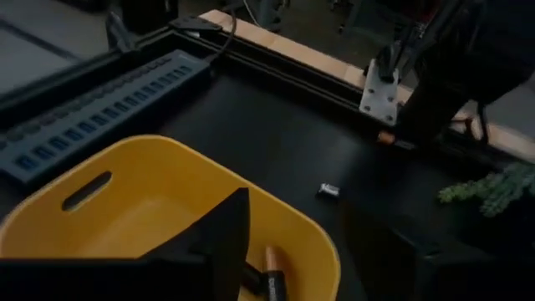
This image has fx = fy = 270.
jaw tips to the yellow tray seen at (159, 201) forward along the gripper's pointing direction: 8.4 centimetres
the yellow tray seen at (159, 201) lateral offset from the jaws: left: 9.4 centimetres
